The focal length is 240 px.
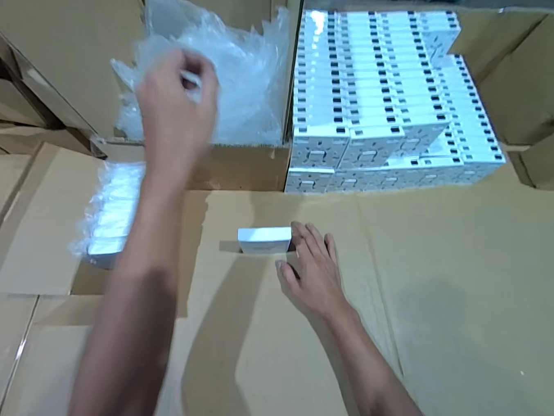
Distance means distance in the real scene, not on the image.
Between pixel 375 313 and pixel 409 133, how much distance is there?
0.320m

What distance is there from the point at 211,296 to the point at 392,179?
420mm

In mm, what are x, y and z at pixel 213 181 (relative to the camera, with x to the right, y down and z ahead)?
(-127, -54, 473)

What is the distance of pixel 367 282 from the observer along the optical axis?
0.448 metres

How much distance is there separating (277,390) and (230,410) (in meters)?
0.085

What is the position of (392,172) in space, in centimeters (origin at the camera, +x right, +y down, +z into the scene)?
(22.9, -6.9, 46.6)

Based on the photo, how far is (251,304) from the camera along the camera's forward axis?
0.415m

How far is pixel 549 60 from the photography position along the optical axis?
499 mm

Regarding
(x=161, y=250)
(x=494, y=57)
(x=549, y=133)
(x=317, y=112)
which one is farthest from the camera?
(x=494, y=57)

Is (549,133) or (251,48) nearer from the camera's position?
(251,48)

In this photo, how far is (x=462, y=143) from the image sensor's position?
477 millimetres

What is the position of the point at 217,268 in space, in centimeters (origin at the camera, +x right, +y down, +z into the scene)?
(-11.1, 11.3, 43.9)

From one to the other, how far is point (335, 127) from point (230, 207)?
0.251 metres

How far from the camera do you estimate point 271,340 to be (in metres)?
0.431

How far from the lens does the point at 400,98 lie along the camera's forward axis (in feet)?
1.324

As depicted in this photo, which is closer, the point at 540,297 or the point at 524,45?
the point at 524,45

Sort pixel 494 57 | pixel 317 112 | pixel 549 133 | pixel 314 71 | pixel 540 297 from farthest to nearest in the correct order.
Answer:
pixel 540 297 > pixel 494 57 > pixel 549 133 > pixel 314 71 > pixel 317 112

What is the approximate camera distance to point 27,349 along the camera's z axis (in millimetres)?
368

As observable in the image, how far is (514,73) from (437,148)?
0.339m

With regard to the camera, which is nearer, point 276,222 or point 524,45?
point 276,222

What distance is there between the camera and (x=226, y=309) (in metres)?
0.412

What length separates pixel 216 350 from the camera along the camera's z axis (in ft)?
1.255

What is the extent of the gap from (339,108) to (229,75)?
21.2 cm
